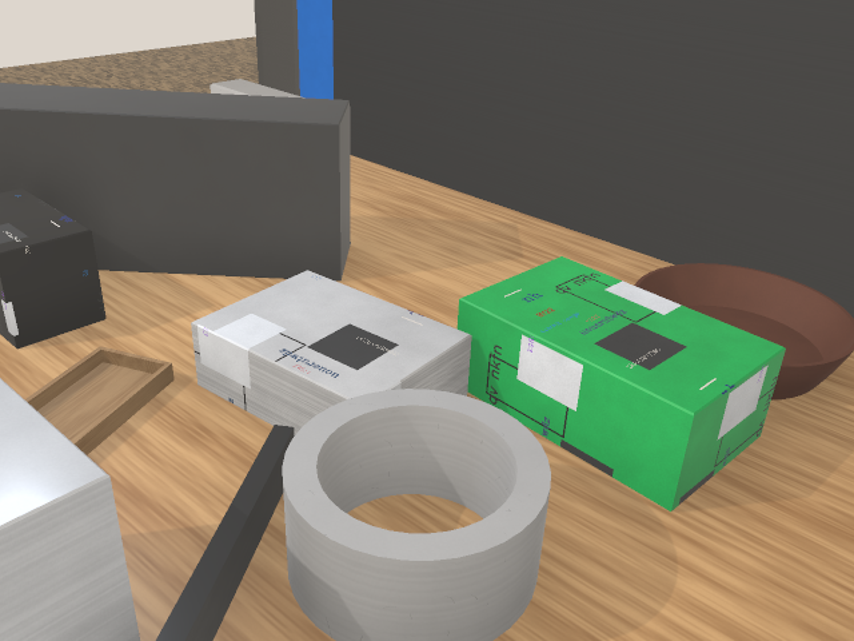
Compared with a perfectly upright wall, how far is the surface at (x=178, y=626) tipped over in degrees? 90 deg.
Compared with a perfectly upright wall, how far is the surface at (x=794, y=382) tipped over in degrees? 24 deg.
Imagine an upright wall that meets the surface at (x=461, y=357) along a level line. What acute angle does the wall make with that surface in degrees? 0 deg.
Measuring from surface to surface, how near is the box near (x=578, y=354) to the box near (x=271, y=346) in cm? 0.3 centimetres.
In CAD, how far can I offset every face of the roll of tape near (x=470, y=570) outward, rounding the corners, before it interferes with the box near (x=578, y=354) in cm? 5.2 centimetres.
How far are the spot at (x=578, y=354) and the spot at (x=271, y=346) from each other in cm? 14.7 centimetres.
